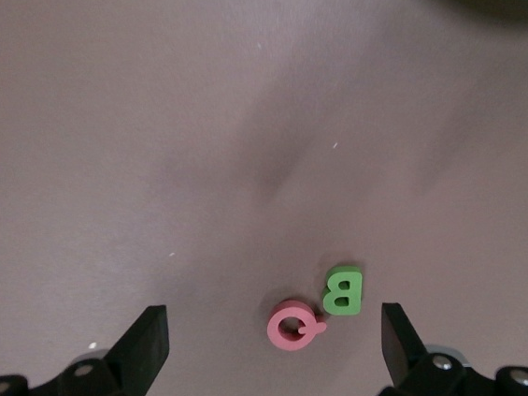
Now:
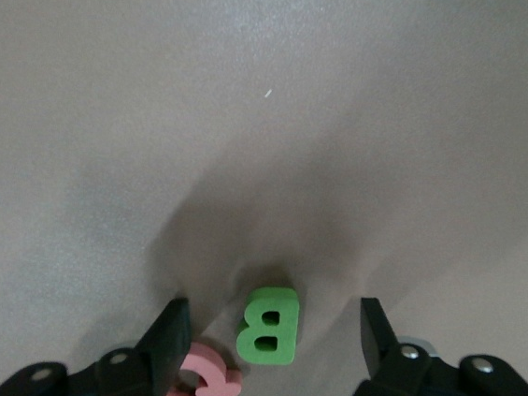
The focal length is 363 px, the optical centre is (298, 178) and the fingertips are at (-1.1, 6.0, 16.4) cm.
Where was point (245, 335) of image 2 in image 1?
[328, 297]
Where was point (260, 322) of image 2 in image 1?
[337, 288]
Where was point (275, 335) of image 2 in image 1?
[347, 296]
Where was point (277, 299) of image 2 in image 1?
[348, 273]
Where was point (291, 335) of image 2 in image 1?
[357, 296]
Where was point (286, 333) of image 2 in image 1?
[354, 295]
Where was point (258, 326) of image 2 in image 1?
[336, 290]
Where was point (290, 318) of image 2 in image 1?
[356, 285]
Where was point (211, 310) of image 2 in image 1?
[303, 279]
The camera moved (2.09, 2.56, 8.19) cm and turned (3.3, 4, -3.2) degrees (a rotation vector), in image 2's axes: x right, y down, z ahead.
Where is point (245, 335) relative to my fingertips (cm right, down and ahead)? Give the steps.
Same point in image 1: (328, 297)
Lens distortion: small
Without the rotation = (328, 297) rotated by (-3.3, -4, 3.2) degrees = (296, 321)
Shift in x = 296 - 245 = 51 px
Pixels from centre = 296 - 298 = -2 px
Depth = (focal length * move right - pixels from centre * move ahead) / shift = (363 * 2.09 - (-2) * 8.19) / 51 = (758.67 - (-16.38)) / 51 = 775.05 / 51 = 15.2 cm
Right of the camera = (x - centre x) * depth / focal length = (245 - 298) * 15.2 / 363 = -2.2 cm
Down from the camera = (y - centre y) * depth / focal length = (335 - 178) * 15.2 / 363 = 6.6 cm
From the fingertips = (right, down, depth) - fingertips = (-2.2, 6.6, 15.2) - (-1.1, 6.0, 16.4) = (-1.1, 0.6, -1.2) cm
If I closed now, would that point be between the fingertips? yes
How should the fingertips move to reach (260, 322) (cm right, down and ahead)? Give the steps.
Same point in image 1: (337, 288)
Lens distortion: small
Without the rotation = (337, 288) rotated by (-3.3, -4, 3.2) degrees = (305, 312)
Shift in x = 305 - 260 = 45 px
Pixels from centre = 305 - 298 = 7 px
Depth = (focal length * move right - pixels from centre * move ahead) / shift = (363 * 2.09 - 7 * 8.19) / 45 = (758.67 - 57.33) / 45 = 701.34 / 45 = 15.6 cm
Right of the camera = (x - centre x) * depth / focal length = (260 - 298) * 15.6 / 363 = -1.6 cm
Down from the camera = (y - centre y) * depth / focal length = (322 - 178) * 15.6 / 363 = 6.2 cm
From the fingertips = (right, down, depth) - fingertips = (-1.6, 6.2, 15.6) - (-1.1, 6.0, 16.4) = (-0.5, 0.2, -0.8) cm
If I closed now, would that point be between the fingertips? yes
